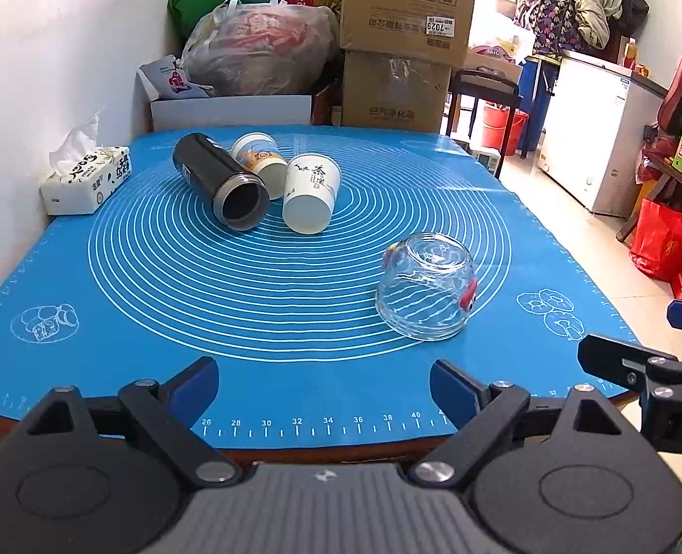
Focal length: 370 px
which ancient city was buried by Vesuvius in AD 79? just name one Pompeii
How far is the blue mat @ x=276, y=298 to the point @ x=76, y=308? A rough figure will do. About 189 millimeters apart.
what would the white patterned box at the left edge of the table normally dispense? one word Tissues
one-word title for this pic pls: Tabletop
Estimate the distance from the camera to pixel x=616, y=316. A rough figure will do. That's 324 millimeters.
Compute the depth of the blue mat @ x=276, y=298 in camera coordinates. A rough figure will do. It's about 315 millimeters away.
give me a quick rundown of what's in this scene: A table covered with a blue mat printed with white rings holds a black bottle and two paper cups lying on their sides, an upside-down glass jar and a tissue box. Black gripper parts fill the bottom of the view. Behind the table are cardboard boxes and a stuffed plastic bag, with a cluttered room off to the right.
